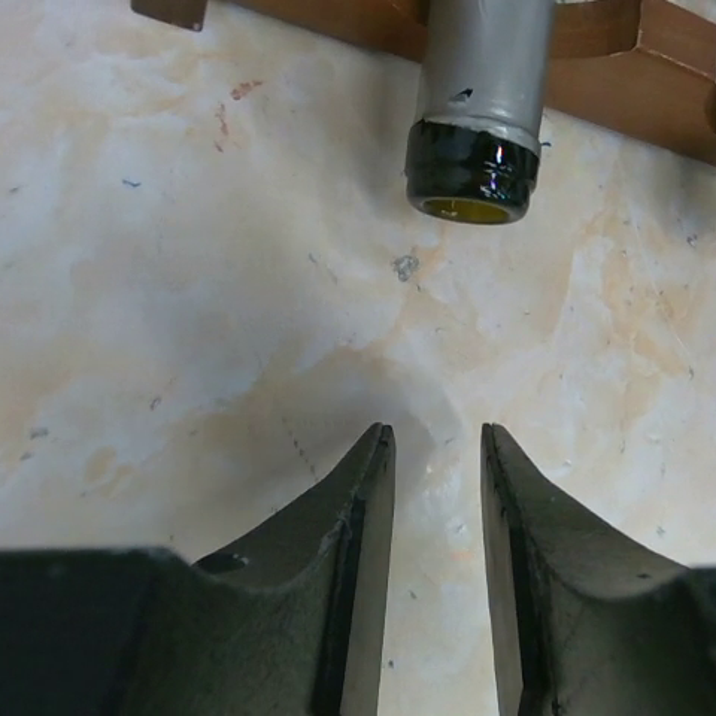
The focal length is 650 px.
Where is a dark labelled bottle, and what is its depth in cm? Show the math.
Position in the image: (472, 163)
Edge pixels: (417, 103), (541, 114)
Size in the image = √((541 - 417)² + (114 - 103)²) = 124 px
Real size ≈ 2.6 cm
Depth = focal length × real size / size in the image = 650 × 2.6 / 124 = 13.6 cm
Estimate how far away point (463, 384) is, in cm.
17.0
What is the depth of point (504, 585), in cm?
10.2
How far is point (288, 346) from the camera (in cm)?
15.1
